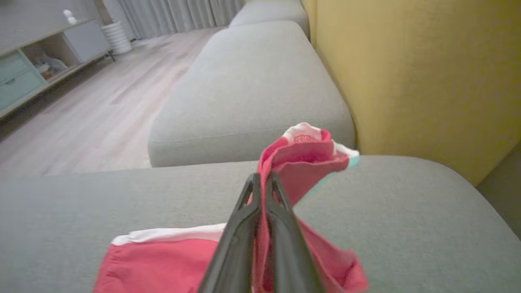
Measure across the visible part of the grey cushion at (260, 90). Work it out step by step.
Real span ≈ 50.8 cm
Edge pixels: (165, 103), (332, 81)
Span in the image = √((332 − 165)² + (103 − 81)²) = 168 px
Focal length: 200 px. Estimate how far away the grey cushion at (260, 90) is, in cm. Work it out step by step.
Depth = focal length × real span ÷ span in the image = 200 × 50.8 ÷ 168 = 60.5 cm
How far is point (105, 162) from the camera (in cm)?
103.7
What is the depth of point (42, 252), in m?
0.271
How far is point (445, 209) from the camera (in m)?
0.257
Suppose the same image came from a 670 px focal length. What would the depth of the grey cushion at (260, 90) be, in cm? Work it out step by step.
Depth = focal length × real span ÷ span in the image = 670 × 50.8 ÷ 168 = 202.6 cm
